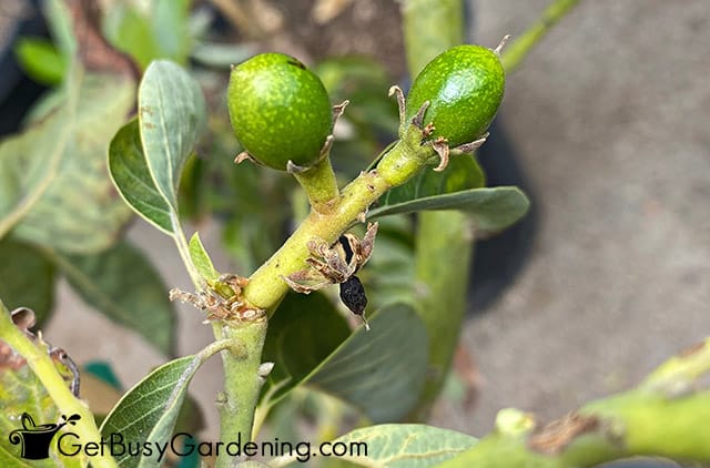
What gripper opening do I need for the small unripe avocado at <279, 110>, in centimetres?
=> 1.4
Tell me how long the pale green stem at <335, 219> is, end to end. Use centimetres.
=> 3.5
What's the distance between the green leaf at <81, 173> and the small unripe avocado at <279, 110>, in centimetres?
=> 15.7
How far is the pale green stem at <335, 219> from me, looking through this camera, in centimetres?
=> 16.4
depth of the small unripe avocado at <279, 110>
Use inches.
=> 6.1
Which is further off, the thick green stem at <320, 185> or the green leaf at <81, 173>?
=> green leaf
